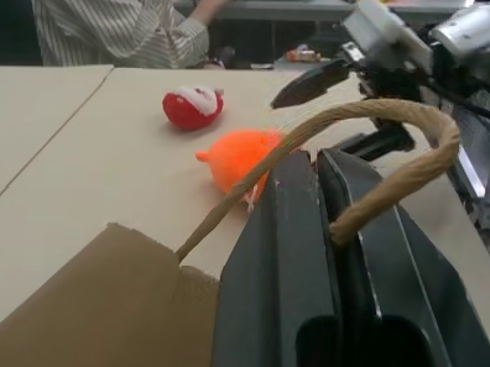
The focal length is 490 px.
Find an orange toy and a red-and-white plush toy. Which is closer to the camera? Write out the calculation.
Orange toy: pixel (243, 148), depth ≈ 44.3 cm
Red-and-white plush toy: pixel (193, 108), depth ≈ 53.8 cm
Compare the depths: 44.3 < 53.8
Closer to the camera: orange toy
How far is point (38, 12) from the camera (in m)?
0.958
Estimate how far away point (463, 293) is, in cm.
6.1
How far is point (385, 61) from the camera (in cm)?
35.7
